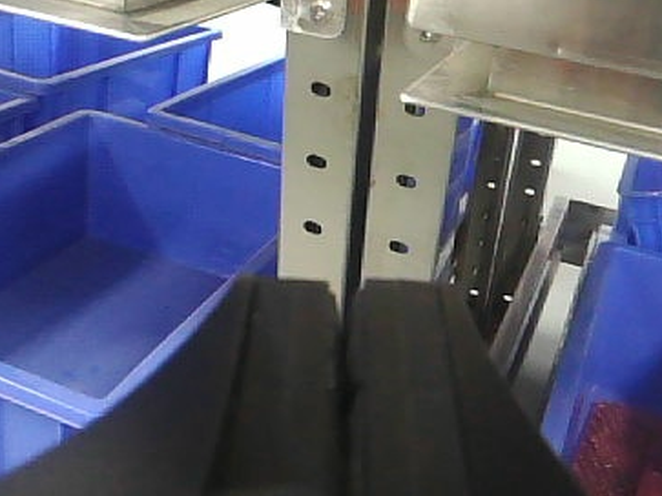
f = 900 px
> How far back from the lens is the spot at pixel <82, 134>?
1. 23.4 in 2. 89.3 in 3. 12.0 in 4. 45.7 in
4
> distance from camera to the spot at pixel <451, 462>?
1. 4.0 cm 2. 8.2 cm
2
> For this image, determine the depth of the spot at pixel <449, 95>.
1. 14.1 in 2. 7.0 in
1
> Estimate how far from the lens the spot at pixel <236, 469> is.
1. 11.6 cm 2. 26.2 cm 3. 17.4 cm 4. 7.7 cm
4
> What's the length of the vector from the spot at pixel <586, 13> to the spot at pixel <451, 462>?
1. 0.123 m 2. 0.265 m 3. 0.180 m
2
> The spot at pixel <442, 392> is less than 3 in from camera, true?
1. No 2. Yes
1
